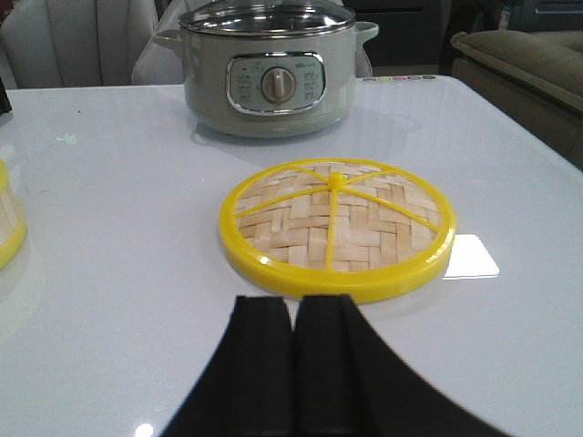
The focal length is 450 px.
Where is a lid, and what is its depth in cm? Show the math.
Position in the image: (359, 228)
Endpoints: (220, 219), (452, 237)
Size in pixels = sqrt((452 - 220)**2 + (237 - 219)**2) = 233 px
Physical size ~ 20.5 cm
Distance from the camera = focal length * physical size / size in pixels = 450 * 20.5 / 233 = 39.6 cm
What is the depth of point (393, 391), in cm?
7.3
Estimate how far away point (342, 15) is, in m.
0.615
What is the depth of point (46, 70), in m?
1.441
